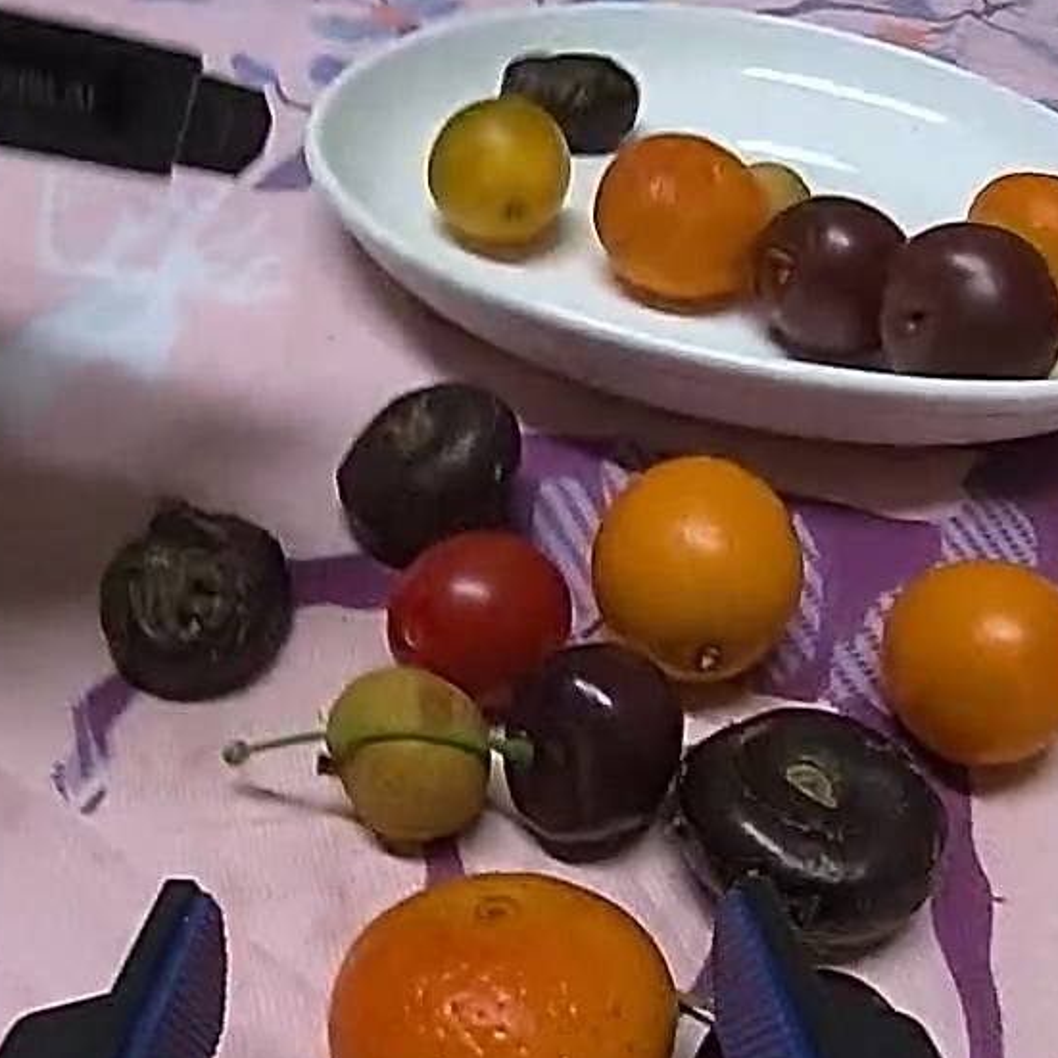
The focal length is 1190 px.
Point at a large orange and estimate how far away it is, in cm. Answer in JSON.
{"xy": [502, 1022], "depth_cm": 12.9}
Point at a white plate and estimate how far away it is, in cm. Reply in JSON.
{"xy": [897, 129], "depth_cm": 36.2}
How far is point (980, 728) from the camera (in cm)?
18.0
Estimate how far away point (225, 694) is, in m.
0.203
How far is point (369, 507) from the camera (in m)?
0.222
